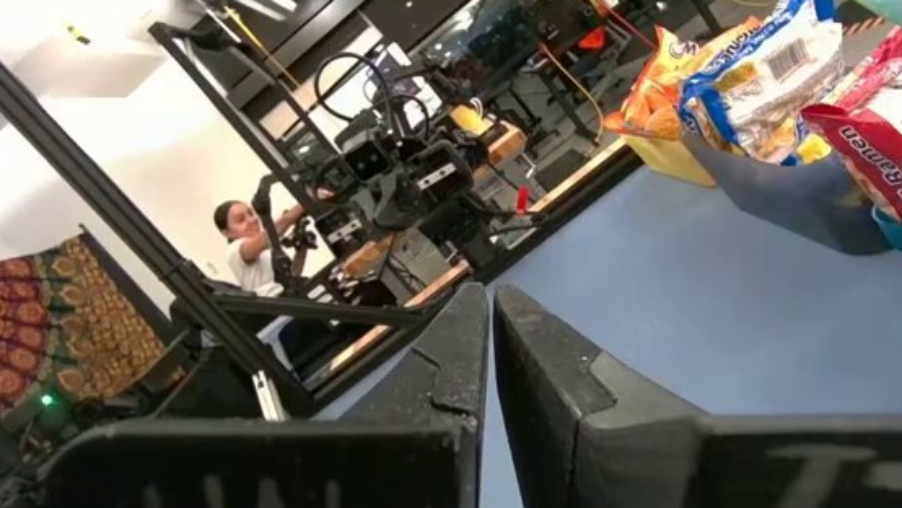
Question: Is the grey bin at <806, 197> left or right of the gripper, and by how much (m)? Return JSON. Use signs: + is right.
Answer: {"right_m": 0.226}

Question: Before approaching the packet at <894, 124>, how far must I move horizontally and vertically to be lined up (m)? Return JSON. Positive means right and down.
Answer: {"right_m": 0.188, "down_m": -0.014}

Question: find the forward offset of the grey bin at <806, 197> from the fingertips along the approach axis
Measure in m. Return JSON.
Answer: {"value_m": 0.237}

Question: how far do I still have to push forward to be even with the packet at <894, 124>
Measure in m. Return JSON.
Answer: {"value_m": 0.139}

